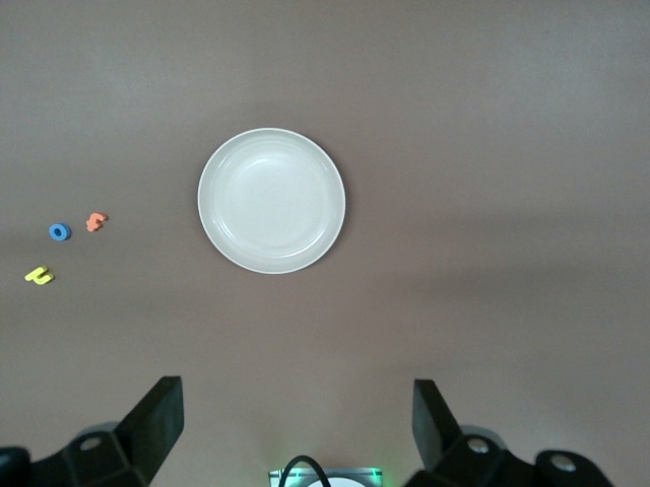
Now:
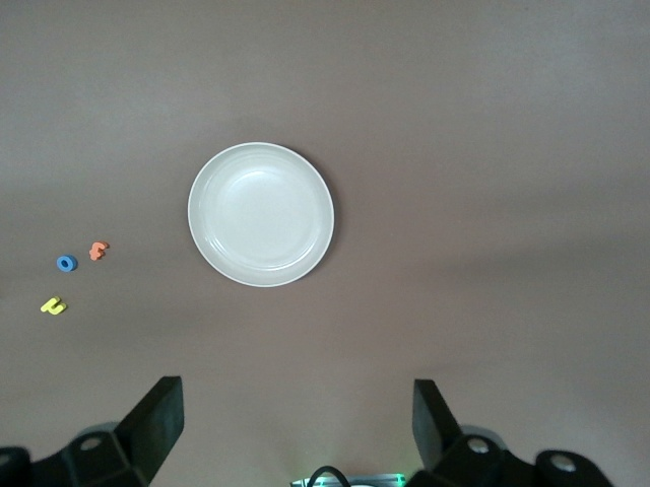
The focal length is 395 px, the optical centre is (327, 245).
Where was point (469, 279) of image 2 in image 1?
[466, 283]
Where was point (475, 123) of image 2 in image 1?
[488, 134]
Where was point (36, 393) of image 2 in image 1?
[8, 366]
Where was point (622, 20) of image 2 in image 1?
[629, 54]
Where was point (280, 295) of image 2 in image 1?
[280, 284]
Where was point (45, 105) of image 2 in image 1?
[56, 64]
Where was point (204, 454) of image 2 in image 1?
[183, 439]
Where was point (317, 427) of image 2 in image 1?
[301, 418]
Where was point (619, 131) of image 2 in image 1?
[616, 156]
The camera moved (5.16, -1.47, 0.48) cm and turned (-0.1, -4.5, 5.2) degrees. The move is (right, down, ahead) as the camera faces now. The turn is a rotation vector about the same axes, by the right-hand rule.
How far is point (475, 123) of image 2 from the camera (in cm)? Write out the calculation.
Same point in image 1: (488, 134)
Lens distortion: small
Corrected for the turn = (488, 134) rotated by (0.1, 4.5, -5.2) degrees = (514, 113)
Disparity in x = 514 - 475 = 39 px
Pixels from centre = 514 - 327 = 187 px
Depth = (focal length · move right - pixels from centre · move ahead) / disparity = (395 · 5.16 - 187 · 0.48) / 39 = (2038.2 - 89.76) / 39 = 1948.44 / 39 = 50.0 cm
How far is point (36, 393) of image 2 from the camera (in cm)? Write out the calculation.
Same point in image 1: (8, 366)
Lens distortion: small
Corrected for the turn = (8, 366) rotated by (0.1, 4.5, -5.2) degrees = (68, 384)
Disparity in x = 68 - 36 = 32 px
Pixels from centre = 68 - 327 = -259 px
Depth = (focal length · move right - pixels from centre · move ahead) / disparity = (395 · 5.16 - (-259) · 0.48) / 32 = (2038.2 - (-124.32)) / 32 = 2162.52 / 32 = 67.6 cm
